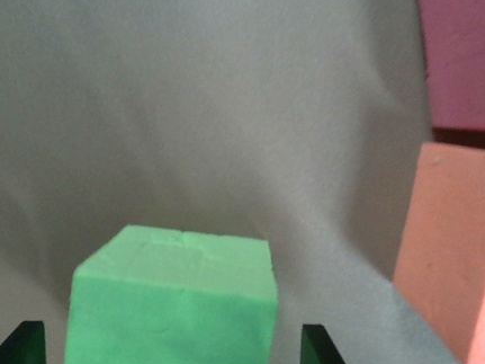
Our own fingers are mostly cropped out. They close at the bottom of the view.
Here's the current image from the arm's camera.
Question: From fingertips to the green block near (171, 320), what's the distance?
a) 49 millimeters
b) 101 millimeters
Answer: a) 49 millimeters

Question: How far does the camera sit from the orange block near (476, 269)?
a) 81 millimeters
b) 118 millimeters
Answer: b) 118 millimeters

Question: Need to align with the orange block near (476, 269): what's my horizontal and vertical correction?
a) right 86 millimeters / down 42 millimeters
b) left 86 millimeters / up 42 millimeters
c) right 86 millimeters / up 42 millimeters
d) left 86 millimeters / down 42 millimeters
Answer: c) right 86 millimeters / up 42 millimeters

